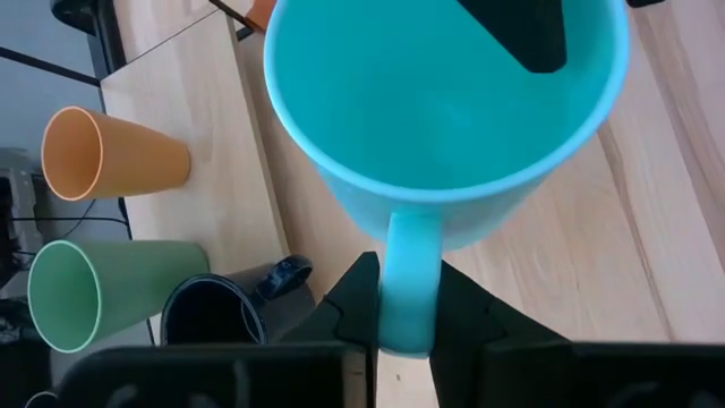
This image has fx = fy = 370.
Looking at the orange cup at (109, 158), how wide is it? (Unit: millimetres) Roughly 67 mm.
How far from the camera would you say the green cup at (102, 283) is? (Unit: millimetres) Roughly 264 mm.
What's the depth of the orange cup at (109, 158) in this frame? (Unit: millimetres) Roughly 294 mm.
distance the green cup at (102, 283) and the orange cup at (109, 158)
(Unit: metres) Roughly 0.101 m.
